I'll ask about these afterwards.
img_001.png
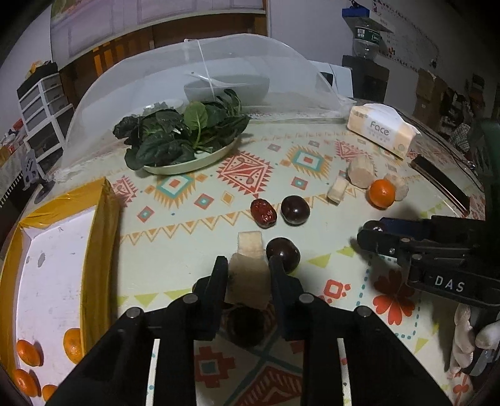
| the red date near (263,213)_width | 21 mm |
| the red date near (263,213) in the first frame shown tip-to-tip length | 30 mm |
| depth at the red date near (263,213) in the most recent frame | 173 mm |
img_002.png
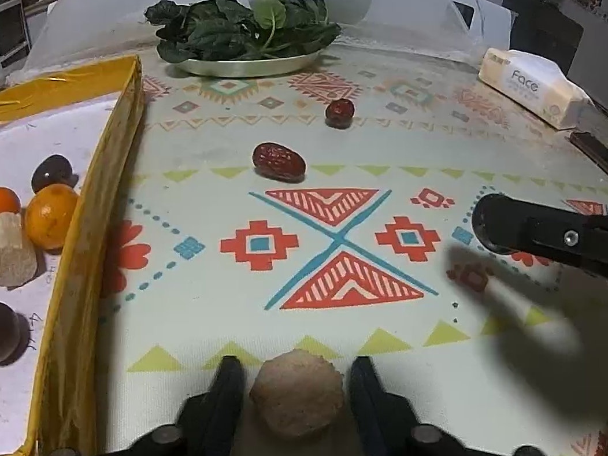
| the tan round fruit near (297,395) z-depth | 105 mm |
